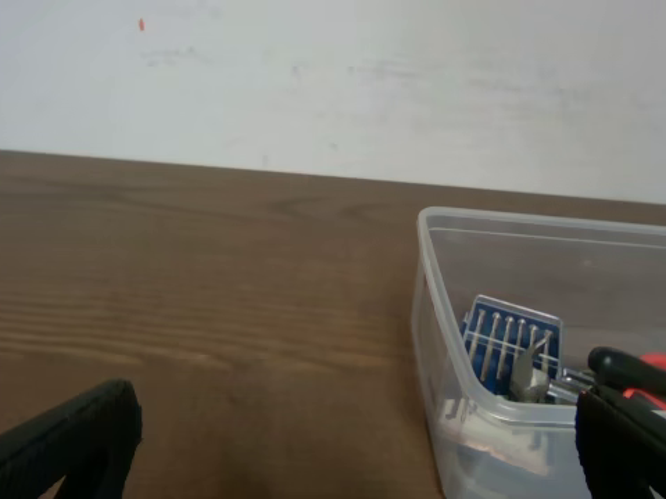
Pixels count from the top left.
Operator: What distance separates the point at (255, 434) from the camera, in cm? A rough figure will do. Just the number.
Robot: 27
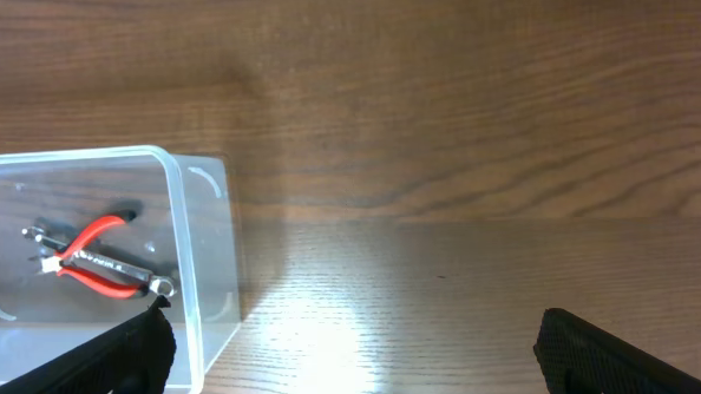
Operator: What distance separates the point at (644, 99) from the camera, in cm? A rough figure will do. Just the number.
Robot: 29
